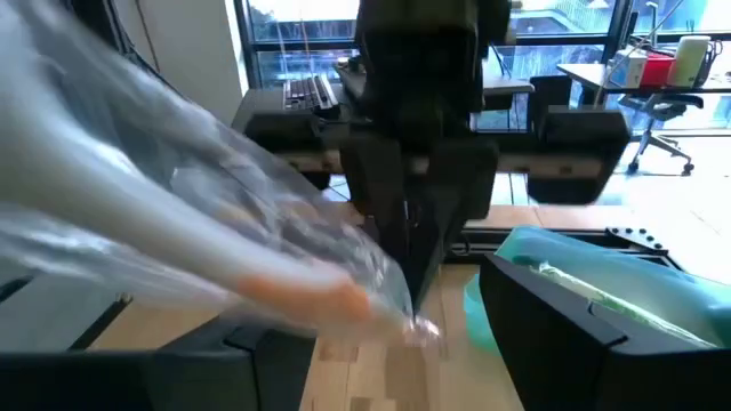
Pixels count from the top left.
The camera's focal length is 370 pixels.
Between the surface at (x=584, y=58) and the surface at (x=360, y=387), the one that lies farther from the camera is the surface at (x=584, y=58).
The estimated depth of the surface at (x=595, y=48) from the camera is 303 cm.
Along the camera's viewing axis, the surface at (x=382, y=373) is 39 cm out.
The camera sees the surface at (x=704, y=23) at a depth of 283 cm.
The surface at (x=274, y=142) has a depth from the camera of 19 cm.
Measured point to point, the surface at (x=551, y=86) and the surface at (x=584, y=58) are 42 cm apart.
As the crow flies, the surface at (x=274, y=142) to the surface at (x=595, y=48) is 364 cm.
